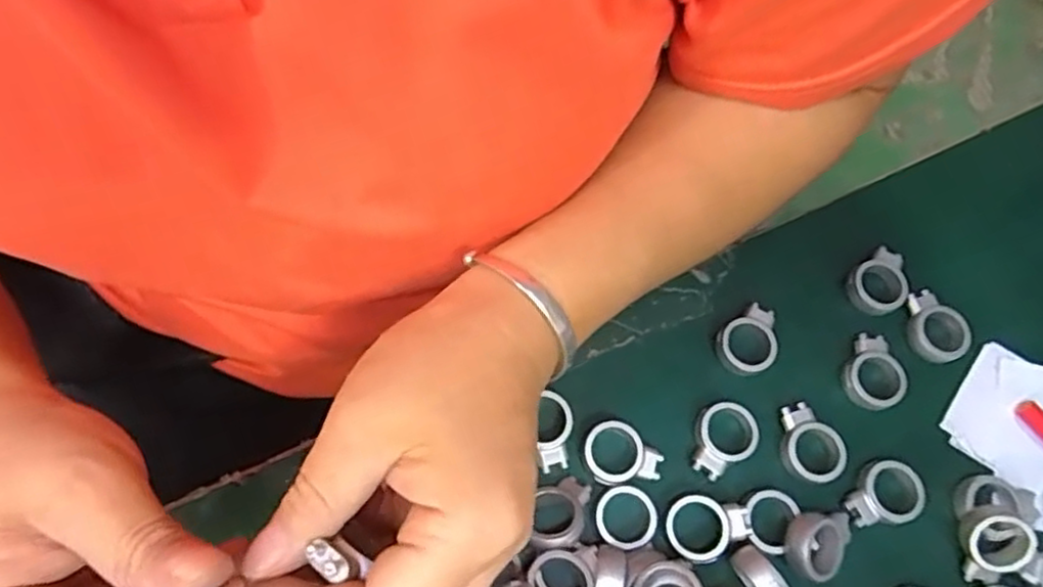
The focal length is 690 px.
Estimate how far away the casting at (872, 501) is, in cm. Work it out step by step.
Edge pixels: (842, 502), (925, 502)
Real size ~ 3.6 cm
Size in pixels = 925 - 842 = 83 px
Depth = focal length * real size / size in pixels = 690 * 3.6 / 83 = 29.9 cm
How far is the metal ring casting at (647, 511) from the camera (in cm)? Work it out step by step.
Edge pixels: (626, 485), (626, 550)
Real size ~ 2.7 cm
Size in pixels = 550 - 485 = 65 px
Depth = focal length * real size / size in pixels = 690 * 2.7 / 65 = 28.7 cm
